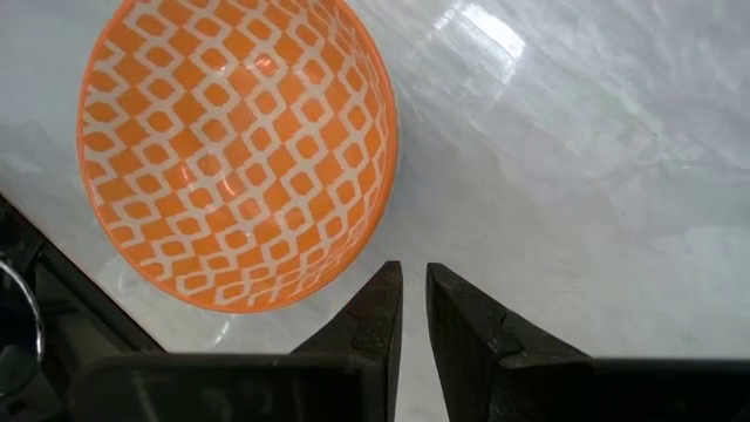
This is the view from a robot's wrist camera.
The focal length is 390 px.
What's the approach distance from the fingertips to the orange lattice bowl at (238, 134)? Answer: The orange lattice bowl at (238, 134) is 0.085m ahead.
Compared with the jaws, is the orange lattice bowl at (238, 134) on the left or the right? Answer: That's left.
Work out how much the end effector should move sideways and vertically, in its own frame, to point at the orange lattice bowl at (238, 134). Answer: Go 0.079m to the left and 0.028m up.
